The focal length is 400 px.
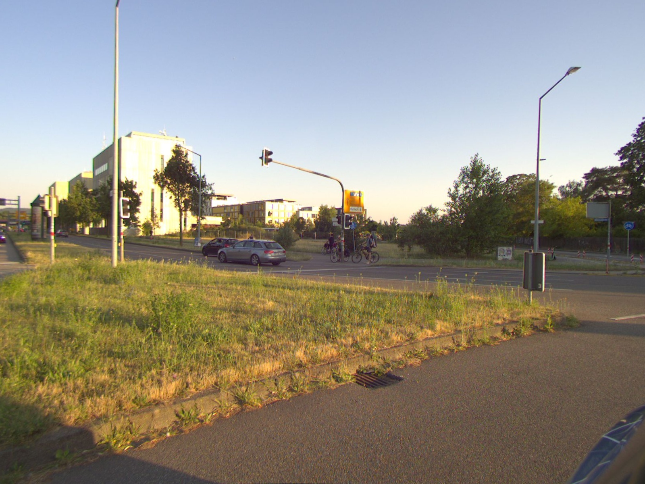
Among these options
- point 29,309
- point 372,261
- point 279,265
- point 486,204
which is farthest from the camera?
point 486,204

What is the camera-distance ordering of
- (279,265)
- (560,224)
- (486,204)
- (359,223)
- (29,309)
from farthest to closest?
(560,224)
(359,223)
(486,204)
(279,265)
(29,309)

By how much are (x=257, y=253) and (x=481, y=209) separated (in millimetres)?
18411

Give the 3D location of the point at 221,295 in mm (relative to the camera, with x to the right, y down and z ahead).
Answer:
(-2111, 1074, 8258)

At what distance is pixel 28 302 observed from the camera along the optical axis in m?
6.63

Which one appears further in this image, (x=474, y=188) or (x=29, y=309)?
(x=474, y=188)

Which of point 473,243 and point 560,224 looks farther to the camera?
point 560,224

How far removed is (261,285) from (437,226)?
23.9 m

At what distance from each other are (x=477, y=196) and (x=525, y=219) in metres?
55.2

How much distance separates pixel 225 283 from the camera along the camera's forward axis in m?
9.76

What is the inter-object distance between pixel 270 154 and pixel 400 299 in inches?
607

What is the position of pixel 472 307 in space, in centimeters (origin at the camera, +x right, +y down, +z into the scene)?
(279, 117, 773)

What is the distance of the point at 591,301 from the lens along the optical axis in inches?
410

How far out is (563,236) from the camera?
71.3 metres

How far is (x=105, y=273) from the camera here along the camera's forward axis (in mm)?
11980

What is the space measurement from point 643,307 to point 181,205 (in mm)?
39214

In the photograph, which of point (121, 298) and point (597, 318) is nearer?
point (121, 298)

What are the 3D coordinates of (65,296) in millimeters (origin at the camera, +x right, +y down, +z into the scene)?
(-5068, 1029, 7546)

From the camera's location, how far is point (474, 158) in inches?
1244

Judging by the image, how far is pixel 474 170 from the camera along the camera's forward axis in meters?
31.5

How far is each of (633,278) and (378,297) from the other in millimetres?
15340

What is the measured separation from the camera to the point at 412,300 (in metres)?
8.01

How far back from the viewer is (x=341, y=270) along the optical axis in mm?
18978
